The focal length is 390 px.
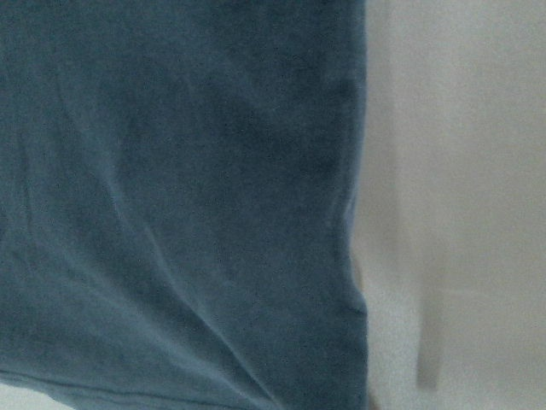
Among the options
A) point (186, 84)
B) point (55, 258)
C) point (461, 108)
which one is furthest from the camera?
point (55, 258)

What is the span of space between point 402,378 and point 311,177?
8.7 cm

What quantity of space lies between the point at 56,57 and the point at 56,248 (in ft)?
0.284

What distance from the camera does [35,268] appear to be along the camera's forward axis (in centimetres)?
19.6

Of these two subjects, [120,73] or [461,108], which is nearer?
[461,108]

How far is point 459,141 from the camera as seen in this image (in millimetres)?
134

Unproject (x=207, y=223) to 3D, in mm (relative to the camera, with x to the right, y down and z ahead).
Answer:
(-27, 8, 162)

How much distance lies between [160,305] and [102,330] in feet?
0.139

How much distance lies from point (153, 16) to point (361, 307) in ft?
0.452

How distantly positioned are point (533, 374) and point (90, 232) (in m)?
0.189

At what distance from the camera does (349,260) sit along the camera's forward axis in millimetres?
152

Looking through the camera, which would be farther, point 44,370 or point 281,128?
point 44,370

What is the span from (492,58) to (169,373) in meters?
0.184

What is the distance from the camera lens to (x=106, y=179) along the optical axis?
175mm

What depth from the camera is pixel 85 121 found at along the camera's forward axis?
6.77 inches

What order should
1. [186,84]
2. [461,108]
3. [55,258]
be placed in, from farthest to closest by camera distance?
[55,258] > [186,84] > [461,108]

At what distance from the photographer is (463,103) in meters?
0.131

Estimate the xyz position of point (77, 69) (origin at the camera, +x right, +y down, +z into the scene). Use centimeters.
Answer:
(-8.4, -5.7, 16.8)

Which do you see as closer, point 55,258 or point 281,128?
point 281,128

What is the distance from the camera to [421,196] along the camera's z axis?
0.462 feet

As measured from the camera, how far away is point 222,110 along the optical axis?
0.505 ft

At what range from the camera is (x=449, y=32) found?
12.8cm

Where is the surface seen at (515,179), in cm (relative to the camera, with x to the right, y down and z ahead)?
(8.0, -0.8, 13.1)
